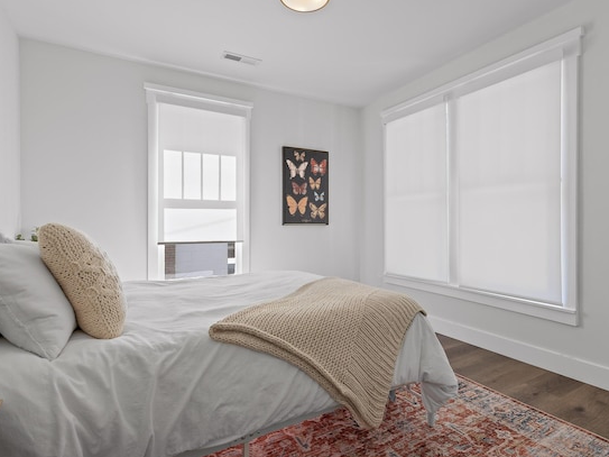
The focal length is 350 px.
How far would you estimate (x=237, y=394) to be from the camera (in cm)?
127

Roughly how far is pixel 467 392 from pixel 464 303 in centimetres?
117

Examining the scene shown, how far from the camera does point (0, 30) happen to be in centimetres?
245

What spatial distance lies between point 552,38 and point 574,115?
2.02ft

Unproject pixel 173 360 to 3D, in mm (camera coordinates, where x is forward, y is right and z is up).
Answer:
(1232, -455, -460)

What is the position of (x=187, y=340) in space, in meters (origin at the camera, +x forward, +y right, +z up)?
(1.31, -0.43, -0.41)

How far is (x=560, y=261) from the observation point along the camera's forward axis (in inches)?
98.2

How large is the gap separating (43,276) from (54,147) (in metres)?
2.34

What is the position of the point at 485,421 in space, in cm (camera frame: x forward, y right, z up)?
(186, 98, -105)

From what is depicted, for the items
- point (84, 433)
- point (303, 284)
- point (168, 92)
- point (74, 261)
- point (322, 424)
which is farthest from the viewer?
point (168, 92)

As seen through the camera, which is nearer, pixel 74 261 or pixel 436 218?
pixel 74 261

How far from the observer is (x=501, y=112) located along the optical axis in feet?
9.43

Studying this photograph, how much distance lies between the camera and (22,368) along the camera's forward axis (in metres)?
1.02

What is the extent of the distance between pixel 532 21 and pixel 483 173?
119cm

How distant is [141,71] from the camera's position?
3348mm

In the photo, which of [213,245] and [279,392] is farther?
[213,245]

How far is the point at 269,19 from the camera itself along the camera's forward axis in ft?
8.68

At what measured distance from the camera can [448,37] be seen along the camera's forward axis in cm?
287

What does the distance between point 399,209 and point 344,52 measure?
1756mm

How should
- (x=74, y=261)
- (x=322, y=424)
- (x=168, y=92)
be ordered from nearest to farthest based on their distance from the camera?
1. (x=74, y=261)
2. (x=322, y=424)
3. (x=168, y=92)

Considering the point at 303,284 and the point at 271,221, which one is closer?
the point at 303,284

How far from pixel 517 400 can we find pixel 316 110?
11.5 feet

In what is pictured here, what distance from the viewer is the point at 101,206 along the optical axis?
3.20 m
